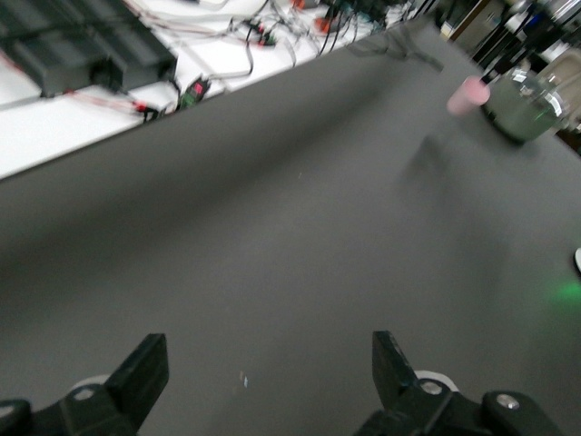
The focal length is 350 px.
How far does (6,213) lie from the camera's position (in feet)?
1.557

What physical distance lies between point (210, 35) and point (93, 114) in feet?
1.276

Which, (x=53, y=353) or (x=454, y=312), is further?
(x=454, y=312)

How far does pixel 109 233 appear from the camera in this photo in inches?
20.30

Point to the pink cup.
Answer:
(468, 94)

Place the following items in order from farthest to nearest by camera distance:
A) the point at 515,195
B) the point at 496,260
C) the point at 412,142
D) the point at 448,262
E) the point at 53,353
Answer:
1. the point at 515,195
2. the point at 412,142
3. the point at 496,260
4. the point at 448,262
5. the point at 53,353

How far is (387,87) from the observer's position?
3.505 feet

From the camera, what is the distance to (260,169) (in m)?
0.697

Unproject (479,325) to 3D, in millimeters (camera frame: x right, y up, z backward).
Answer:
(386, -215, -724)

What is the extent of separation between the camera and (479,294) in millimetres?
772

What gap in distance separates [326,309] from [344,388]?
12.5cm

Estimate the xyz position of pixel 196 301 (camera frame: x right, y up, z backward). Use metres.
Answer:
(-0.143, -0.117, -0.517)

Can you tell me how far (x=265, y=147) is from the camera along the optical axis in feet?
2.407

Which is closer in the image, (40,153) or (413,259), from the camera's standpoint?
(40,153)

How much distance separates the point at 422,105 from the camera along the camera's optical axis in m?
1.103

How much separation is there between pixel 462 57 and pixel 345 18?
2.013 feet

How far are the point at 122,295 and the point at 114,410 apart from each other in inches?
17.07

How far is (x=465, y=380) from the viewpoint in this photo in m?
0.640
